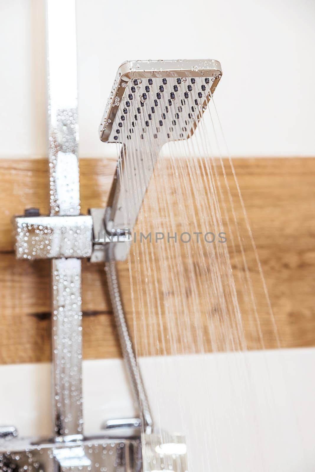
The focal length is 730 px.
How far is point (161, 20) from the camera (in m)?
0.910
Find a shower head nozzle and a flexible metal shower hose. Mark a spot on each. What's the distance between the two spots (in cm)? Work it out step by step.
Shower head nozzle: at (150, 127), depth ≈ 68.9 cm
Flexible metal shower hose: at (127, 346), depth ≈ 83.2 cm
Gap in the image plane ≈ 23.0 cm
Depth gap = 83.2 - 68.9 = 14.3 cm
Distance = sqrt(gap in the image plane^2 + depth gap^2) = sqrt(23.0^2 + 14.3^2) = 27.1 cm
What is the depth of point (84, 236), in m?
0.772
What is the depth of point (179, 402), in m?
0.820
